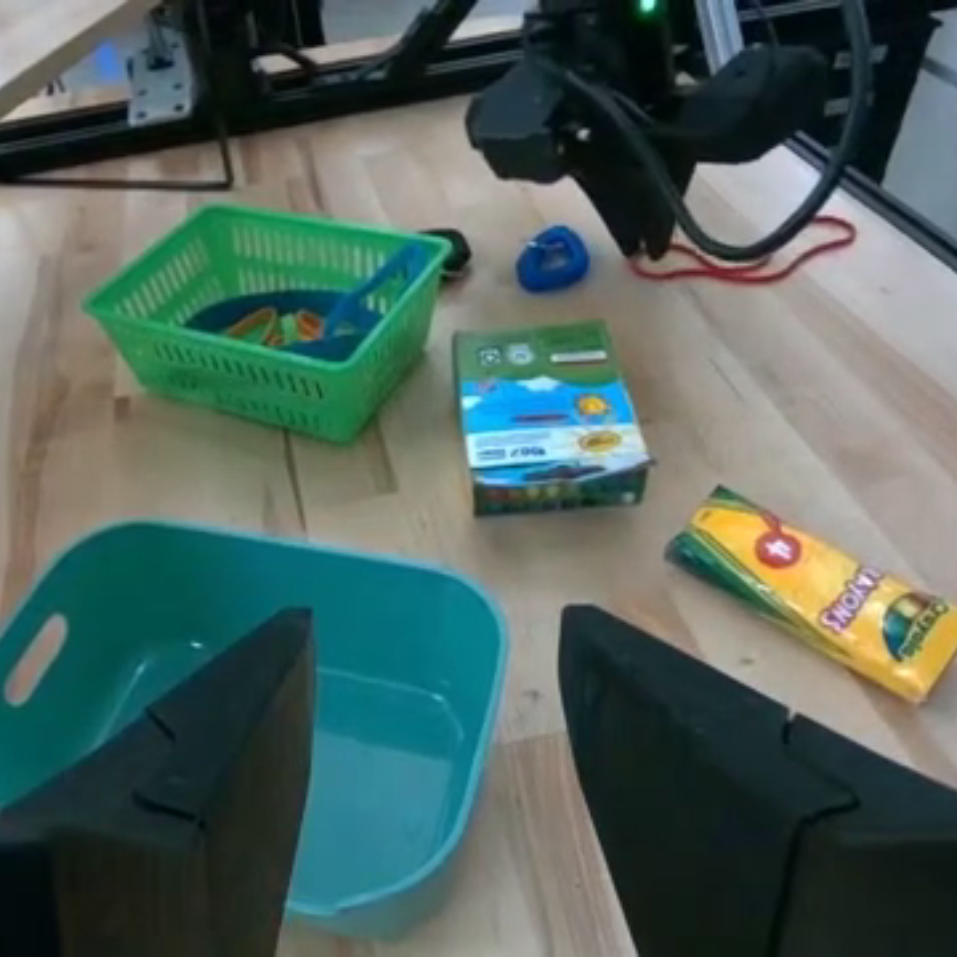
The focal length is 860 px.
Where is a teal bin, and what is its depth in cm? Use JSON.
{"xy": [158, 588], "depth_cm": 30.8}
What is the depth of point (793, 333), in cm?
42.8
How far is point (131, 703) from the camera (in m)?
0.313
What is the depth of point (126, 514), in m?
0.389
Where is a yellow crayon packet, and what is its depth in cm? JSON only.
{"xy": [897, 634], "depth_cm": 27.9}
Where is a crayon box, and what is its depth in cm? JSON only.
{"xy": [554, 442], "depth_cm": 35.2}
